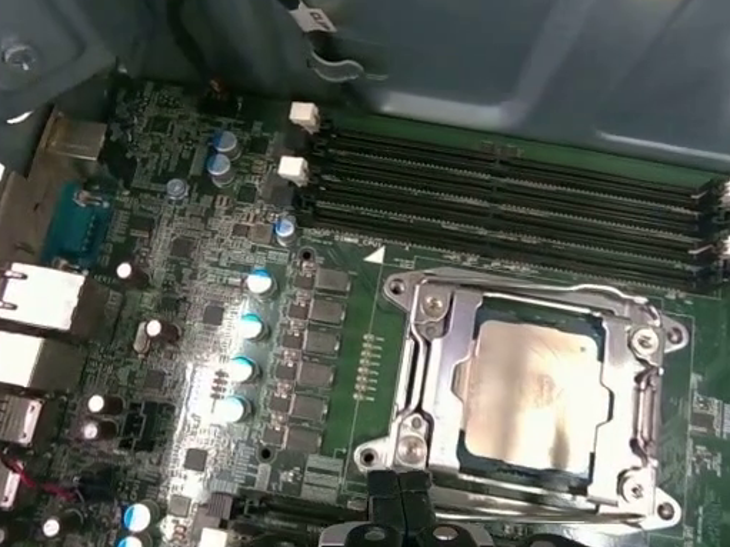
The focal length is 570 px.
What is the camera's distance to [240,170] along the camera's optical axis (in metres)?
0.201

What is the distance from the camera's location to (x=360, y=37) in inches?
6.93

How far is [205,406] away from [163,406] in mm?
13

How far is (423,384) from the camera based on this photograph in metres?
0.179

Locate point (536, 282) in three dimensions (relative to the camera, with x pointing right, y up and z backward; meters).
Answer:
(0.058, -0.003, -0.191)

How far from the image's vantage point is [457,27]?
0.164 meters

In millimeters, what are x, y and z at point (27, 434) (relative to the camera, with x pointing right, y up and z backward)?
(-99, -47, -164)

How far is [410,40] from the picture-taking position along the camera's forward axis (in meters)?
0.173

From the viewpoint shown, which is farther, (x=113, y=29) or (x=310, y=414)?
(x=310, y=414)

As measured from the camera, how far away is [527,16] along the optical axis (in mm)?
153

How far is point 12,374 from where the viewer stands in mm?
155

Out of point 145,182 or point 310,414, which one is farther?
point 145,182

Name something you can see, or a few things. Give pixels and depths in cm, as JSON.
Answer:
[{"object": "cpu cover", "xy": [653, 402], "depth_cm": 17.8}]

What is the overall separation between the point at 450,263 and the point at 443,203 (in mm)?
21

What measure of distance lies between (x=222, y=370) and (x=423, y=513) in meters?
0.085

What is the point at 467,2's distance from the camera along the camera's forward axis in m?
0.153

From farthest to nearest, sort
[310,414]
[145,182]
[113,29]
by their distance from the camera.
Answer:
1. [145,182]
2. [310,414]
3. [113,29]

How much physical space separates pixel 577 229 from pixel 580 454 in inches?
2.95
